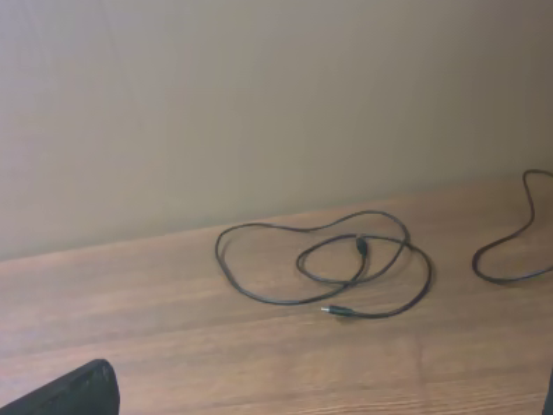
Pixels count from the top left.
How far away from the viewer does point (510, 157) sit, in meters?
0.598 m

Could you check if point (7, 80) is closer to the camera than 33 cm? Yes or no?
No

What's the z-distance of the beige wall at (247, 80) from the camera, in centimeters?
58.7 cm

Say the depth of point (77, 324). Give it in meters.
0.499 m

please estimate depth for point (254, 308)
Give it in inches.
17.8 in

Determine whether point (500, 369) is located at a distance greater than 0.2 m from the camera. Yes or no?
Yes

